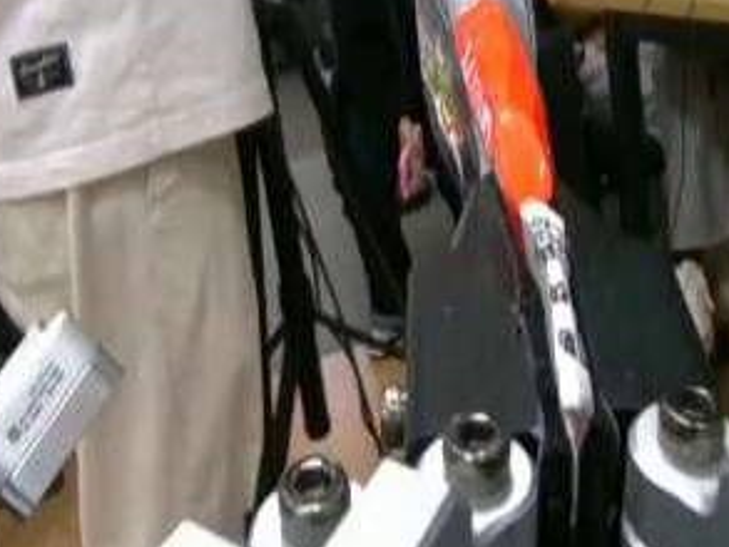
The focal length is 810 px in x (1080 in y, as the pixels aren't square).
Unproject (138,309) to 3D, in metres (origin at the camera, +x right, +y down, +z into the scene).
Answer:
(-0.212, 0.025, 0.792)

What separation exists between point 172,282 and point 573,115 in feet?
4.23

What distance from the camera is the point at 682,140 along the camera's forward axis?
1.72m

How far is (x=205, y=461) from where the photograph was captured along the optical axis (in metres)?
0.84

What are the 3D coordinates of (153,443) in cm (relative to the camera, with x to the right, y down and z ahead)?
(-20.4, 12.4, 81.9)

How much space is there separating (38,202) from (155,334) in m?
0.14

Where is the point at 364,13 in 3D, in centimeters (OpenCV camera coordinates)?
(0.8, -53.5, 219.1)

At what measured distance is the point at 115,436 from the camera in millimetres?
824

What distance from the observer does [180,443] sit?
0.83 m

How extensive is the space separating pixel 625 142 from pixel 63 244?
127.7 cm

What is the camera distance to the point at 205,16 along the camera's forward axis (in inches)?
29.38

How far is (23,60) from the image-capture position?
734 millimetres

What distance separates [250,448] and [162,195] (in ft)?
0.76

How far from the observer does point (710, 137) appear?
66.89 inches

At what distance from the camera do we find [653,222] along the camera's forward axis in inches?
70.86

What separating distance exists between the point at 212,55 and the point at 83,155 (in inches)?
5.26

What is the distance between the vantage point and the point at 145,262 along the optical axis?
2.569 feet
